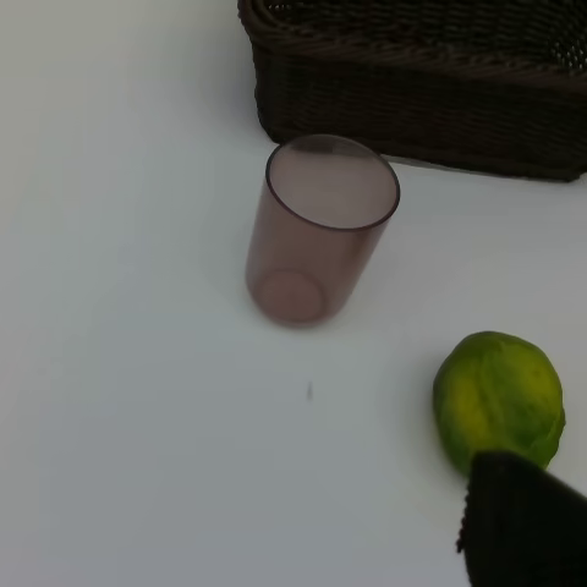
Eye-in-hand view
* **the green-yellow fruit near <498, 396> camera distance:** 14.2 inches.
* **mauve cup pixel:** <318, 234>
